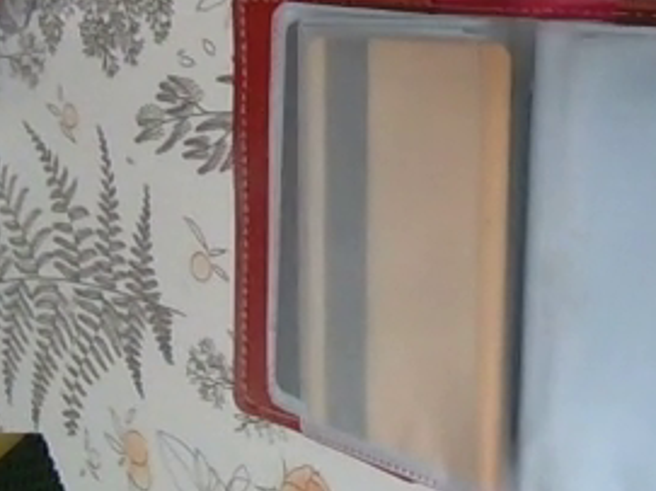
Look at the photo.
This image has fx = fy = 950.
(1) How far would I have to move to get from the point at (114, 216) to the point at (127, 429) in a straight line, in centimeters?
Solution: About 6.3 centimeters.
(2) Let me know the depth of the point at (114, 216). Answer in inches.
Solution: About 11.4 inches.
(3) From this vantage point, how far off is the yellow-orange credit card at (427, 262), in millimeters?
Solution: About 188 millimeters.
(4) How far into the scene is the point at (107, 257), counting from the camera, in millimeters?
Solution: About 295 millimeters.
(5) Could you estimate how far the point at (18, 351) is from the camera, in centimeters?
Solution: About 34.4 centimeters.
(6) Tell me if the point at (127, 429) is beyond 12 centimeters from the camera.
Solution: Yes.
